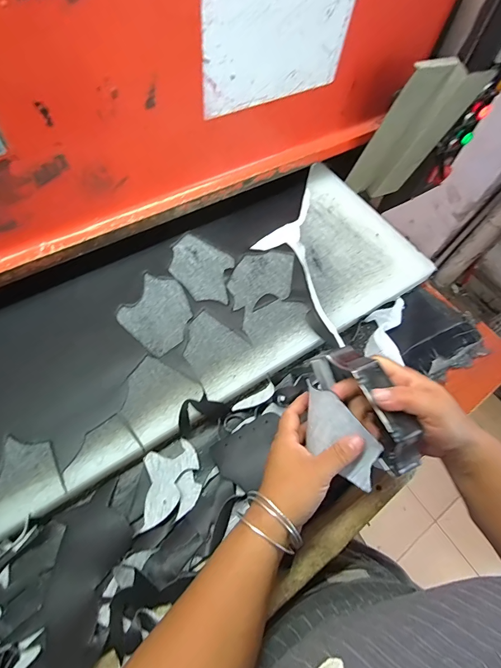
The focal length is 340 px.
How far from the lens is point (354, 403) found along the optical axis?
379 millimetres

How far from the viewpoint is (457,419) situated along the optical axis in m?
0.324

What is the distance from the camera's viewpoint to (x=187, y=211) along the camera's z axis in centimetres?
55.5

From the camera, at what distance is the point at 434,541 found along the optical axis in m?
1.282

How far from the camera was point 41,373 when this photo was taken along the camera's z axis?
44.8cm

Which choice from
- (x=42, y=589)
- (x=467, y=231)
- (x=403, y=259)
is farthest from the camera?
(x=467, y=231)

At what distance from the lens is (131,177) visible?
0.484m

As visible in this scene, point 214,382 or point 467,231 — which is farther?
point 467,231

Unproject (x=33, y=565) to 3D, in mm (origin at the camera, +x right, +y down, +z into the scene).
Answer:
(-238, 253, 375)

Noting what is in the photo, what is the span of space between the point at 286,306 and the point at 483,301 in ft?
6.166

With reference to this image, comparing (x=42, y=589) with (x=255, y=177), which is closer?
(x=42, y=589)

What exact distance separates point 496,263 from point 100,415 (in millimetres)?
2058

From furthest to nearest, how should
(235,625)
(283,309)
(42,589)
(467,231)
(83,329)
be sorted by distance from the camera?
(467,231)
(283,309)
(83,329)
(42,589)
(235,625)

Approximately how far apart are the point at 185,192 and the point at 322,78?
281mm

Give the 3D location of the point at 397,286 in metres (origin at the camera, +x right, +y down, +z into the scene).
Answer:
(0.256, -0.082, 0.598)

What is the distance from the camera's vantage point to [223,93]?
18.16 inches

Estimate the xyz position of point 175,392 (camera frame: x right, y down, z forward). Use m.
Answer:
(-0.100, 0.078, 0.460)

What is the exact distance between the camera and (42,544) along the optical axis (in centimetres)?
38.7

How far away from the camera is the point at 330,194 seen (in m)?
0.686

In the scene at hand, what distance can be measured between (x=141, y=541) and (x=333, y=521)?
0.725ft

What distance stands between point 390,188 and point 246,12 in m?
0.540

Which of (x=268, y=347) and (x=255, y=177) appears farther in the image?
(x=255, y=177)

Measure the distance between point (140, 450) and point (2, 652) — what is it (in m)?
0.214
